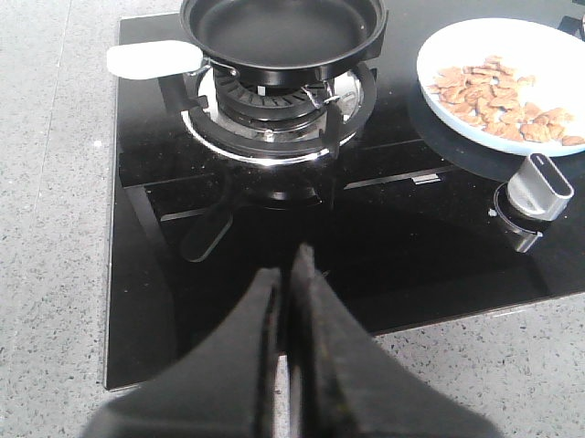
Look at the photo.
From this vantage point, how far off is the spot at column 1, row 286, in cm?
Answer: Depth: 31.4 centimeters.
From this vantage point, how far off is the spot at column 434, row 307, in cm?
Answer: Depth: 29.8 centimeters.
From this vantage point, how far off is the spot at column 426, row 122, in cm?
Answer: Depth: 40.9 centimeters.
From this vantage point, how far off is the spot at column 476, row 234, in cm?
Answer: Depth: 33.3 centimeters.
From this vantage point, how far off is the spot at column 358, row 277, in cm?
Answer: Depth: 31.1 centimeters.
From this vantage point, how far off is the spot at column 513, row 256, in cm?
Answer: Depth: 32.1 centimeters.
